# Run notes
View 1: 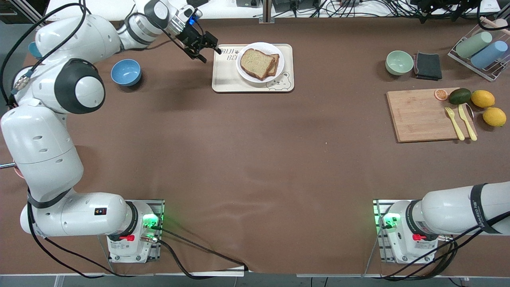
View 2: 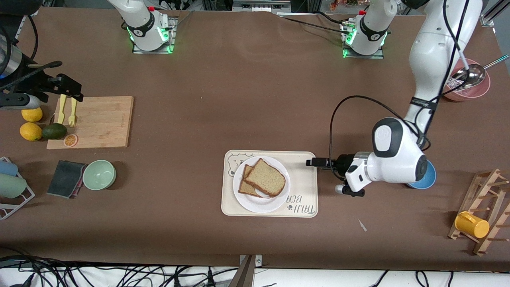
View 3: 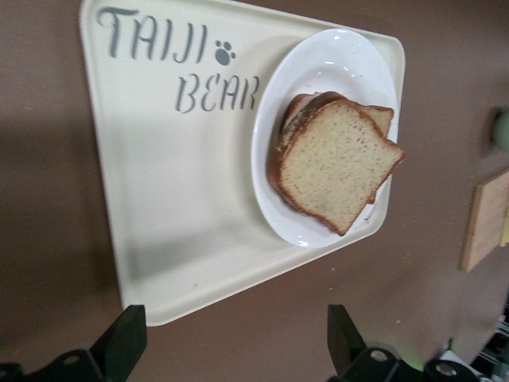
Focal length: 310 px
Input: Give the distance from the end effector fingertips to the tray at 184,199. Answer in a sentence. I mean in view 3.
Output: From the fingertips, the distance to the tray at 184,199 comes to 5.2in.
